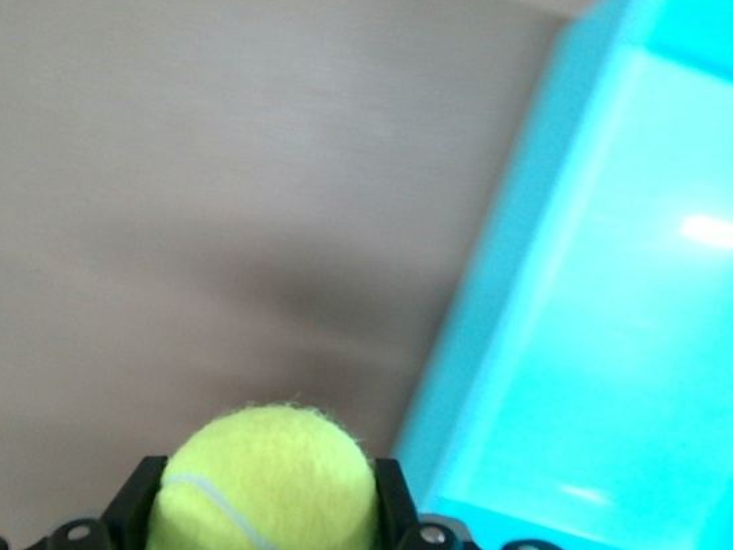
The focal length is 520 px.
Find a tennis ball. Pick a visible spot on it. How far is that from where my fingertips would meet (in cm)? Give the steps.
Where the fingertips would meet: pixel (274, 483), depth: about 16.4 cm
Tennis ball: pixel (265, 523), depth: about 12.3 cm
Ahead = object depth - fingertip depth = 12.3 - 16.4 = -4.1 cm
Right of the fingertips: about 0.1 cm
Down from the fingertips: about -0.5 cm
Total distance = sqrt(ahead^2 + right^2 + down^2) = sqrt((-4.1)^2 + 0.1^2 + (-0.5)^2) = 4.1 cm
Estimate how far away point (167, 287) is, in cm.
32.1
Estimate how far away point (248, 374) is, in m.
0.33
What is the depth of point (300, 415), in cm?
15.2
